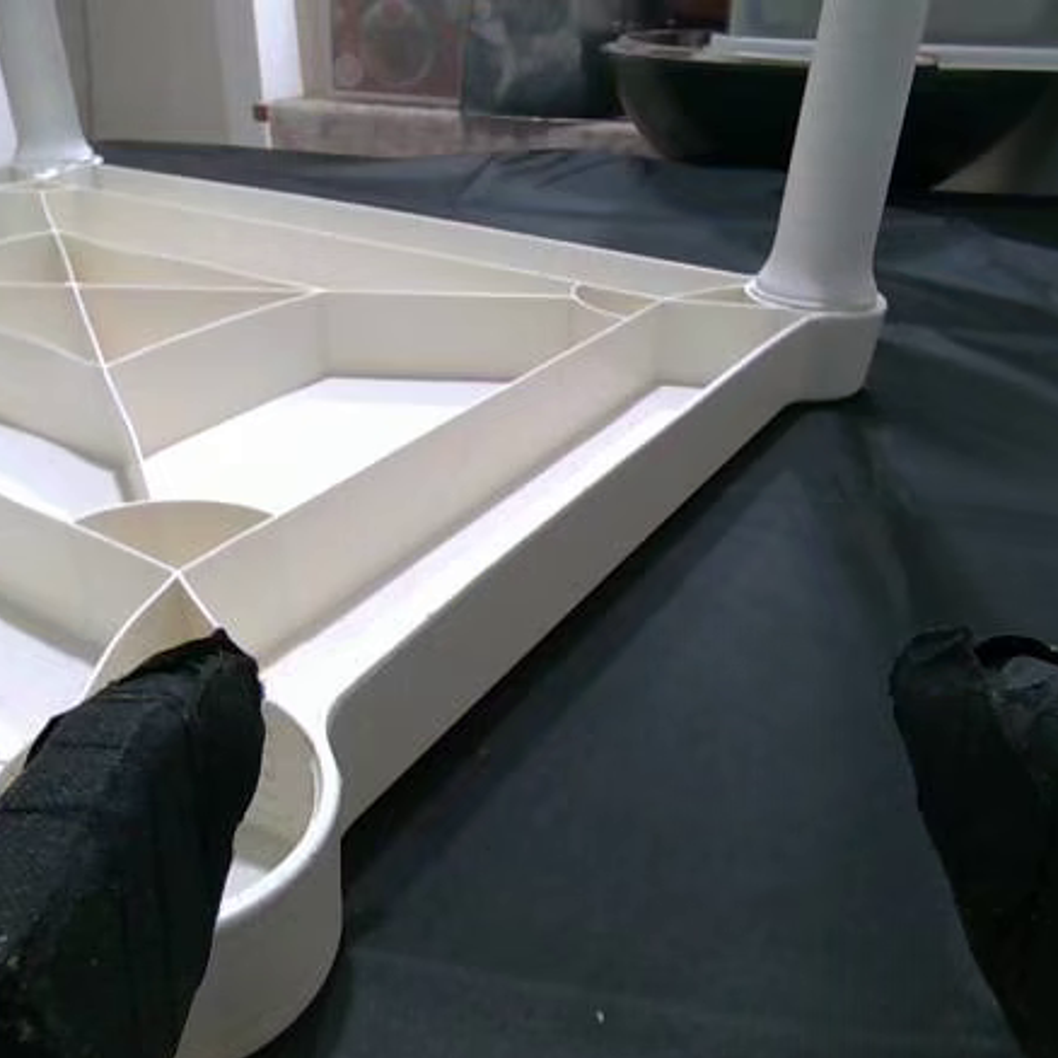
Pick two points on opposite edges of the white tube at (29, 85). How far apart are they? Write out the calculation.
Real size ≈ 3.6 cm
Edge pixels: (7, 89), (69, 78)
Apparent size = √((69 − 7)² + (89 − 78)²) = 63 px
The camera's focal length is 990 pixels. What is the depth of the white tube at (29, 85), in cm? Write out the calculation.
Depth = focal length × real size / apparent size = 990 × 3.6 / 63 = 56.6 cm
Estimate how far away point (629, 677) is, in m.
0.237
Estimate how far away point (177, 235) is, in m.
0.524
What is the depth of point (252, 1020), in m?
0.146
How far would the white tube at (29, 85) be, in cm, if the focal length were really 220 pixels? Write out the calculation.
Depth = focal length × real size / apparent size = 220 × 3.6 / 63 = 12.6 cm
